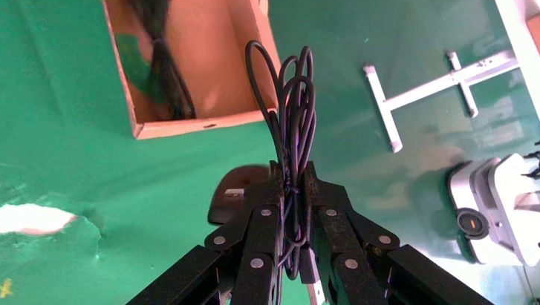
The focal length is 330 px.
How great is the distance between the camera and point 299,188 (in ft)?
0.485

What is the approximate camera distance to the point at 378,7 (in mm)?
713

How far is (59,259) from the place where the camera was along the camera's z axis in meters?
0.324

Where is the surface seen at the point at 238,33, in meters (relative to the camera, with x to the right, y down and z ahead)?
(-0.047, -0.180, 0.496)

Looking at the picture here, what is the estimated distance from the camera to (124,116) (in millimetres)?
390

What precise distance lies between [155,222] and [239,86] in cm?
22.7

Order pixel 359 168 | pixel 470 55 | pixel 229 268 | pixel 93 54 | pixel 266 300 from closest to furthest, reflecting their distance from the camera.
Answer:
1. pixel 266 300
2. pixel 229 268
3. pixel 93 54
4. pixel 359 168
5. pixel 470 55

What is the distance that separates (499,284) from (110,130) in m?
0.848

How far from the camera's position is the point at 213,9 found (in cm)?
49.2

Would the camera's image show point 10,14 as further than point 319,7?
No

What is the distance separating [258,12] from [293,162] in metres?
0.401

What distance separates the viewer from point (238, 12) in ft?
1.618

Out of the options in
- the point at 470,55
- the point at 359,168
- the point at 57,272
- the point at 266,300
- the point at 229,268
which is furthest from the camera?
the point at 470,55

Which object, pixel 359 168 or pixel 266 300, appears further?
pixel 359 168

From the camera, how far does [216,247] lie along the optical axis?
9.7 cm

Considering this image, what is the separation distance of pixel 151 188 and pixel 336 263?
1.114 feet

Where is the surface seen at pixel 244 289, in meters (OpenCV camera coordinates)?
(-0.006, 0.034, 0.078)

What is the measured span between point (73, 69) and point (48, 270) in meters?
0.222

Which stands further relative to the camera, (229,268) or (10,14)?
(10,14)

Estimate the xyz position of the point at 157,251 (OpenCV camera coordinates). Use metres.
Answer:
(-0.132, 0.116, 0.372)

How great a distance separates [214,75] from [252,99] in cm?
6.6

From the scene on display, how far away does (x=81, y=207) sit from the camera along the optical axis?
1.131ft

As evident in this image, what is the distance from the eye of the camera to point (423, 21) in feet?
2.588
